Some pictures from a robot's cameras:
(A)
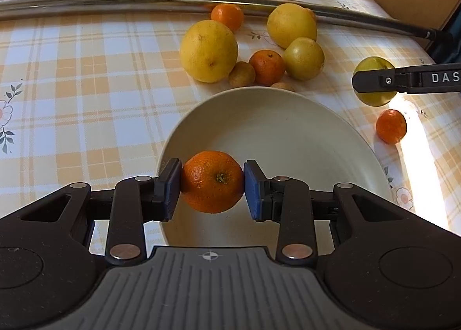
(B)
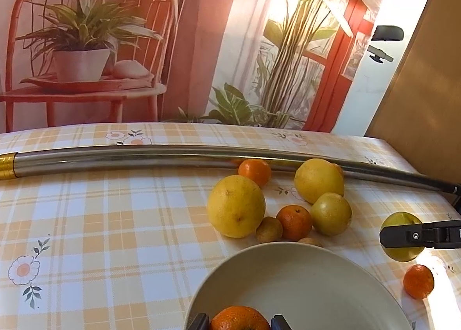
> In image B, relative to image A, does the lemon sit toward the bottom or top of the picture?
bottom
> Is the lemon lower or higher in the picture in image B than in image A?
lower
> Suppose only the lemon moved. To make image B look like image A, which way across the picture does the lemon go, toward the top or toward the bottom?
toward the top
